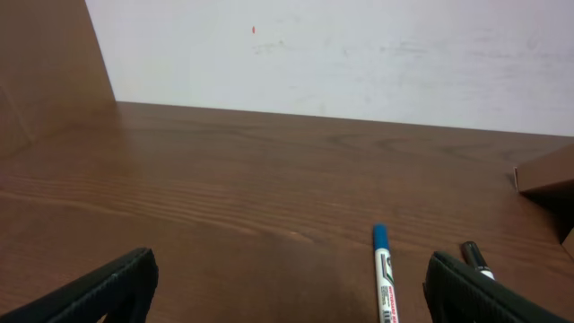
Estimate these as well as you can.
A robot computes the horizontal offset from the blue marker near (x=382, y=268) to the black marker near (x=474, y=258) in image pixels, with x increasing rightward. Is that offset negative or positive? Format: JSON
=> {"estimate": "positive"}
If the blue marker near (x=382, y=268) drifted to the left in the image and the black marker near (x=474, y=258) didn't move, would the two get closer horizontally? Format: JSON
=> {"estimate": "no"}
